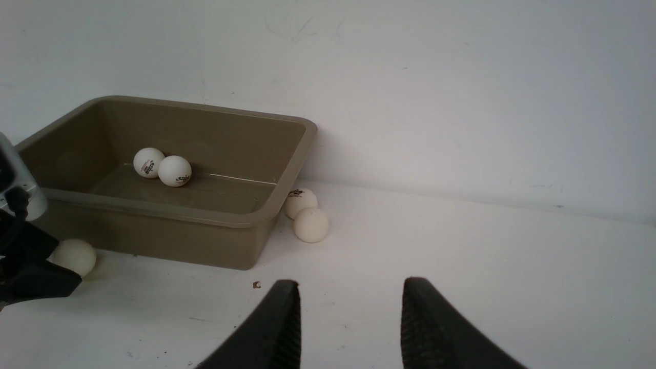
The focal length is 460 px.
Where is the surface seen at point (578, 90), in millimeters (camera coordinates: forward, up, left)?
(534, 117, -274)

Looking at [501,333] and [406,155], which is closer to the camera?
[501,333]

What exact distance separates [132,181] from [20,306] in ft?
0.737

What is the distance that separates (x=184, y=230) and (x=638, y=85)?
0.511 meters

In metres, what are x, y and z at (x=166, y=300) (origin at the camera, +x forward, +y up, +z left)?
(0.459, -0.106, 0.169)

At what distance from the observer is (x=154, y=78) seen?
62.0 centimetres

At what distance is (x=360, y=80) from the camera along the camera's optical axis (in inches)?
22.53

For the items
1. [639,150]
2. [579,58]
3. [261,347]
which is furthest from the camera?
[639,150]

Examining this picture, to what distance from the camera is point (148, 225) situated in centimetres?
45.4

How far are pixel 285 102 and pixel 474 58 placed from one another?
0.238 meters

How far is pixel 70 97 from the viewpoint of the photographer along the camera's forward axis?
0.660m

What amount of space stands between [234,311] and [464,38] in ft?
1.255

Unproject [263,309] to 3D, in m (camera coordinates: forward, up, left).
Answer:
(0.098, -0.025, 0.016)

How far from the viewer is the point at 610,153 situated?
0.569 metres

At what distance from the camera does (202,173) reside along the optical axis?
0.651 metres

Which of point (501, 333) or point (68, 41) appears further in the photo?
point (68, 41)

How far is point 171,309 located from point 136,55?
13.60 inches

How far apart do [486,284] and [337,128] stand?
0.888ft

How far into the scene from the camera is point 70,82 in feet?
2.117

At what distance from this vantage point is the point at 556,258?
52.8 centimetres

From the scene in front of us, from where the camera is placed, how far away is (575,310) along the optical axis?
0.463 metres

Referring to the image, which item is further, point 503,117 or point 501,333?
point 503,117

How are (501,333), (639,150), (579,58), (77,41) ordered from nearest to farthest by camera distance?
(501,333), (579,58), (639,150), (77,41)
